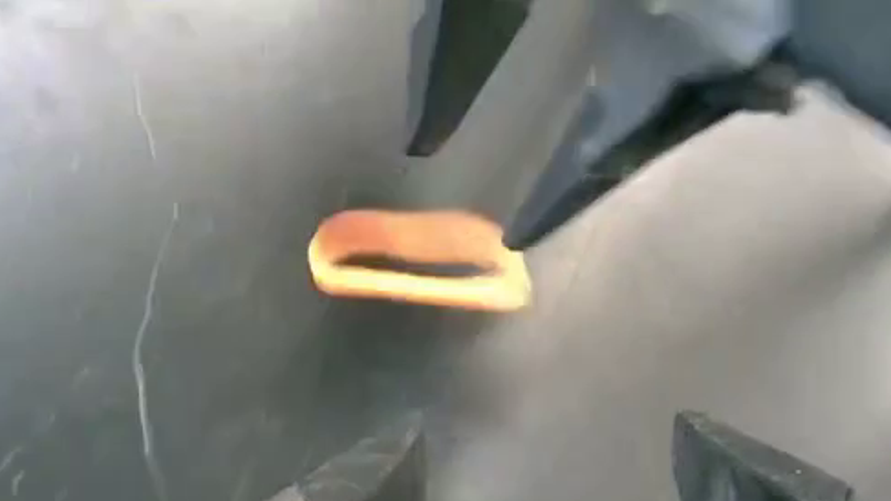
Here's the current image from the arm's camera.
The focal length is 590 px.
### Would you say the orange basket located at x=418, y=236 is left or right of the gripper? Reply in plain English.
The orange basket located at x=418, y=236 is positioned to the gripper's left.

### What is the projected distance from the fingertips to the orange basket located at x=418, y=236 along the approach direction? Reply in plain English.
Along the gripper's pointing direction, the orange basket located at x=418, y=236 lies ahead of the fingertips by 0.106 m.

